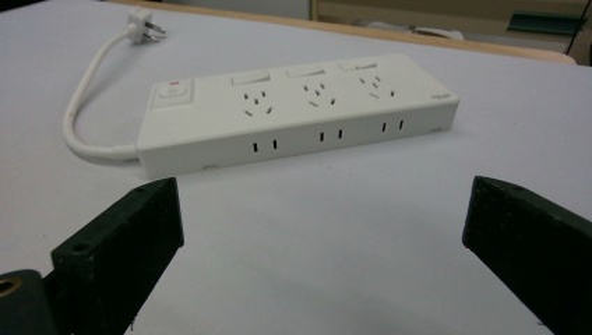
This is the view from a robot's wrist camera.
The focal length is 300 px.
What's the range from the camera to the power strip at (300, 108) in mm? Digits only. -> 204
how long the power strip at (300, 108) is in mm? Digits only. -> 211
